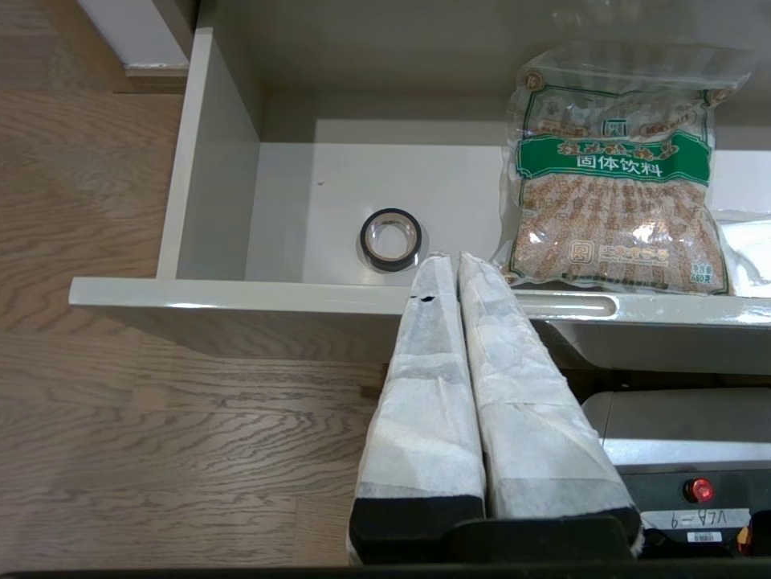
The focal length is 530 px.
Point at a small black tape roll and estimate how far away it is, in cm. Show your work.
Position in the image: (392, 215)
Opposite edges: (390, 208), (390, 271)
Apparent size = 271 − 208 = 63 px
Actual size ≈ 6.7 cm
Depth = focal length × actual size ÷ apparent size = 530 × 6.7 ÷ 63 = 56.4 cm
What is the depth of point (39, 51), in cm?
112.1
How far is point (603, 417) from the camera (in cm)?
64.0
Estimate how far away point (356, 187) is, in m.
0.576
